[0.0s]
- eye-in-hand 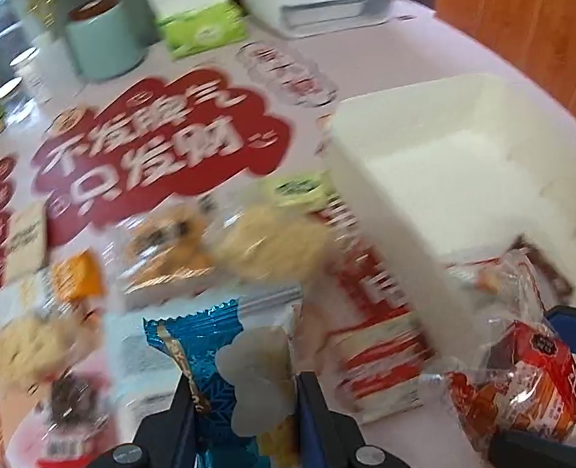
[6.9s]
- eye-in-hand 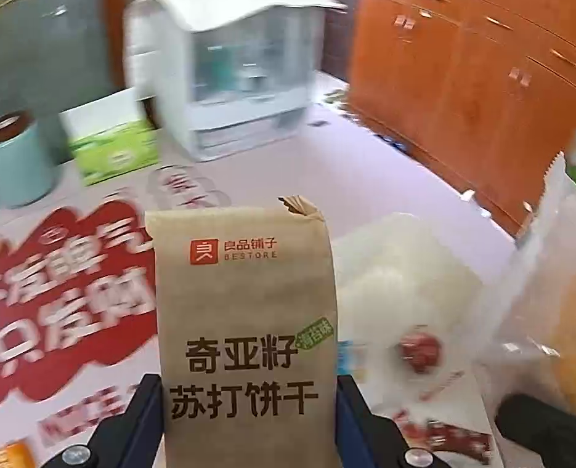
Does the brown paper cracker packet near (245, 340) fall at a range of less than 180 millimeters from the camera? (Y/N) Y.
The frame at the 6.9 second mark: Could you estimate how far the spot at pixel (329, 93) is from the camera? 2606 millimeters.
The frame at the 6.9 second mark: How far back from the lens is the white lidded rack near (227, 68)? 524 millimeters.
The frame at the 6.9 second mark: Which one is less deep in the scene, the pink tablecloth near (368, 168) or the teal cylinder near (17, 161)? The teal cylinder.
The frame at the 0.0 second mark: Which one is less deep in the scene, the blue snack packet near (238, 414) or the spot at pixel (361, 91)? The blue snack packet near (238, 414).
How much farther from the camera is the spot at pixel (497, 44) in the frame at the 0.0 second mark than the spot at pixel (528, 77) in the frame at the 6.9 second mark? 276 millimeters.
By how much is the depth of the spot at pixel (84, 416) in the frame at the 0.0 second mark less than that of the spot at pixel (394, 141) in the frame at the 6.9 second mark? 1890 millimeters.
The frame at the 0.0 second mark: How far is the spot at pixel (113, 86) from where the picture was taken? 538 millimeters.
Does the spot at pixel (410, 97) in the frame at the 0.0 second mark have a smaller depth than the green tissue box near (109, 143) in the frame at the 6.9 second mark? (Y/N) Y.
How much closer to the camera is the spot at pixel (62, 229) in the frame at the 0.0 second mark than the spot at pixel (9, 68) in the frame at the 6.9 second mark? 93 millimeters.
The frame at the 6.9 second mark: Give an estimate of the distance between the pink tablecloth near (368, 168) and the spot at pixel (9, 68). 635 millimeters.
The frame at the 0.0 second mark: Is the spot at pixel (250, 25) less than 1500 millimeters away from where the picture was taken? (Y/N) Y.
